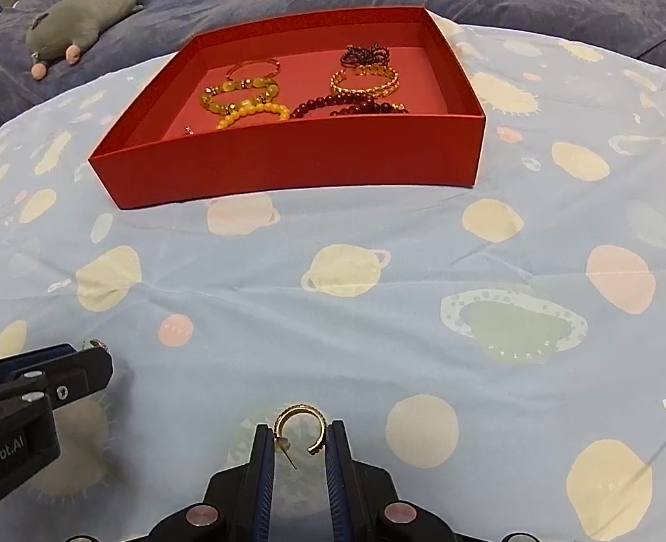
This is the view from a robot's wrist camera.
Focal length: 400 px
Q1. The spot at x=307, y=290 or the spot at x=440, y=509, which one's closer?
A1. The spot at x=440, y=509

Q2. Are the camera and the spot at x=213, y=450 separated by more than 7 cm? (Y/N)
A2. Y

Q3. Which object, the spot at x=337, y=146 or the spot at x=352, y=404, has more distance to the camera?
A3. The spot at x=337, y=146

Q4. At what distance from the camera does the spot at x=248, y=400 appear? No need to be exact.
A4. 16 cm

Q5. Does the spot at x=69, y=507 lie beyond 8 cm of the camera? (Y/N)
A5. Y

